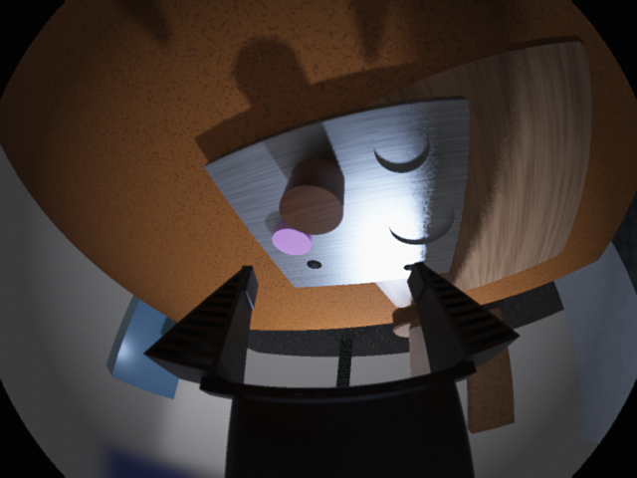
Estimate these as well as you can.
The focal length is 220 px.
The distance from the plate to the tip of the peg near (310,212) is 29 mm.
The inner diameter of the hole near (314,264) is 15 mm.
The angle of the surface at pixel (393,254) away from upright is 90°.
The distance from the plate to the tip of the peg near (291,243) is 8 mm.
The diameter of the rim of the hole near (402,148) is 33 mm.
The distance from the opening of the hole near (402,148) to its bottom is 3 mm.
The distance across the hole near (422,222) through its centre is 52 mm.
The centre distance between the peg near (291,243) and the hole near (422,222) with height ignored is 101 mm.
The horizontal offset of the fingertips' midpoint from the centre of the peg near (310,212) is 27 mm.
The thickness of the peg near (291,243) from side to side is 32 mm.
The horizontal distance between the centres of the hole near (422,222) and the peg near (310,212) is 82 mm.
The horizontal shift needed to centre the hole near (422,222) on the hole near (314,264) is 104 mm.
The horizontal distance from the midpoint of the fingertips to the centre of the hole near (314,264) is 73 mm.
